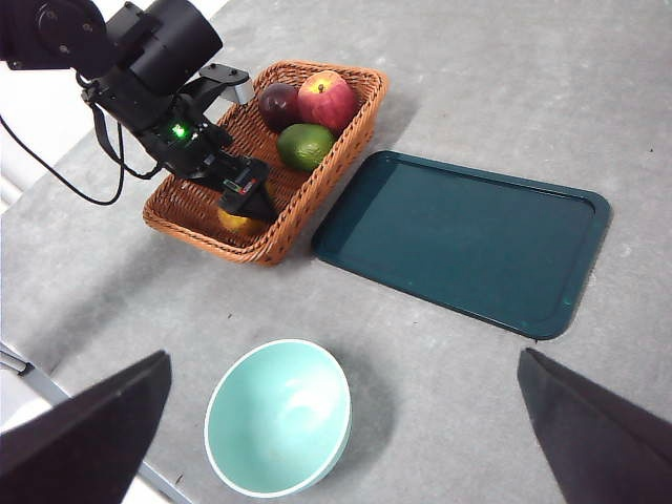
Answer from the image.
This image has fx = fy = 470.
How far must the jaws travel forward to reach the level of the dark teal tray near x=462, y=238? No need to be exact. 13 in
Align with the dark teal tray near x=462, y=238: left or right? right
